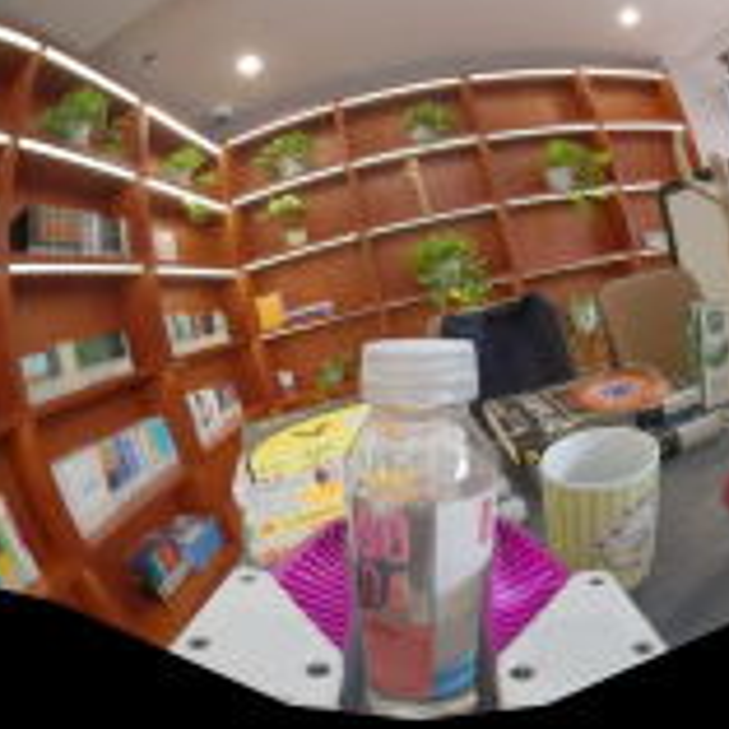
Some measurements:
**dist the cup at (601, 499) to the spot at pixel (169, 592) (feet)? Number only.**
5.6

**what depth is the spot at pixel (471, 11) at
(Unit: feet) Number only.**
4.8

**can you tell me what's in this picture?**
a gripper with purple ribbed fingers is at a clear soda bottle with a white cap, with a striped mug and books on a table and wooden shelves of books and plants behind.

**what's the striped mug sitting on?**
the grey table

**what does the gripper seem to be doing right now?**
it seems to be grasping or holding a clear plastic bottle.

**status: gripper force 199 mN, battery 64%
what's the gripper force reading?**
199 mN

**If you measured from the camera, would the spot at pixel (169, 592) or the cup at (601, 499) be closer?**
cup at (601, 499)

